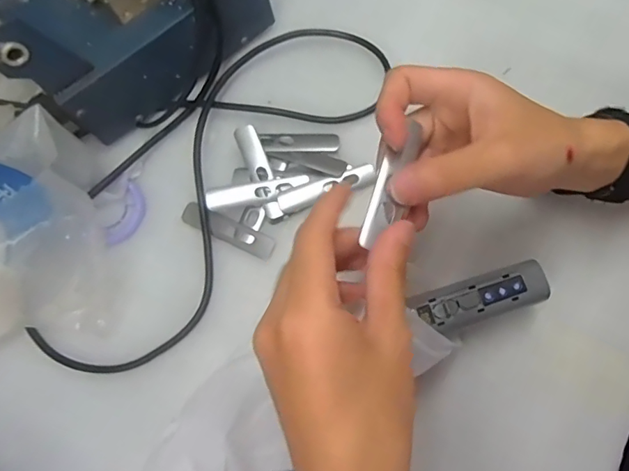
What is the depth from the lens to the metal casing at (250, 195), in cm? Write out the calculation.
Opposite edges: (206, 198), (307, 183)
Actual span across the line of sight: about 7.9 cm
Apparent span = sqrt((307 - 206)^2 + (198 - 183)^2) = 102 px
Focal length: about 500 px
Depth = focal length * actual span / apparent span = 500 * 7.9 / 102 = 38.7 cm
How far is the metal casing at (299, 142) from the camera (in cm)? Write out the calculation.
Opposite edges: (260, 142), (340, 142)
Actual span across the line of sight: about 6.5 cm
Apparent span = 340 - 260 = 80 px
Depth = focal length * actual span / apparent span = 500 * 6.5 / 80 = 40.6 cm
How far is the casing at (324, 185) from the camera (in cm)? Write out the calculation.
Opposite edges: (266, 211), (374, 171)
Actual span across the line of sight: about 9.0 cm
Apparent span = sqrt((374 - 266)^2 + (211 - 171)^2) = 115 px
Depth = focal length * actual span / apparent span = 500 * 9.0 / 115 = 39.1 cm
